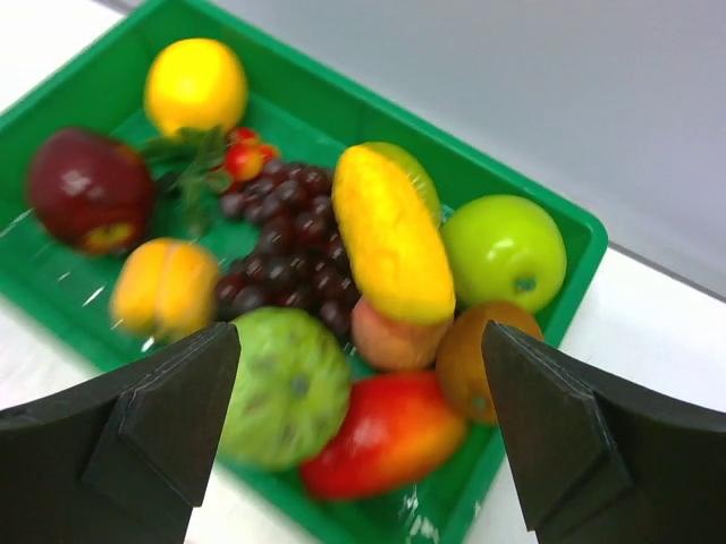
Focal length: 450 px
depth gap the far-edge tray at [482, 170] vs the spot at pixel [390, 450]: 2.5 inches
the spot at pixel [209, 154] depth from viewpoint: 12.3 inches
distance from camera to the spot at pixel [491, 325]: 5.5 inches
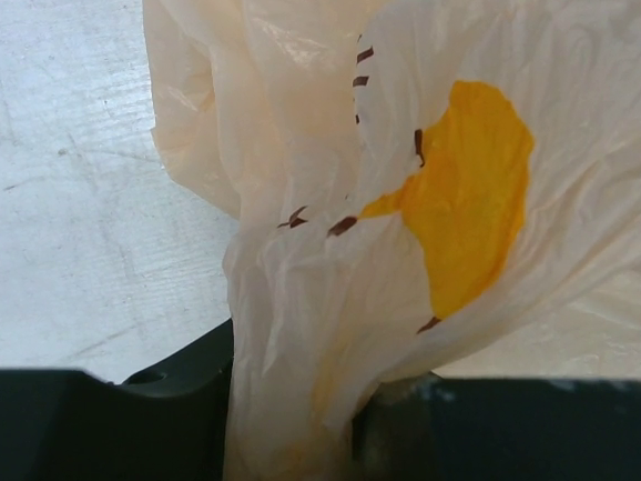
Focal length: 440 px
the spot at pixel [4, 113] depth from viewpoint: 7.7 inches
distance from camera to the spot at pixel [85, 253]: 8.5 inches
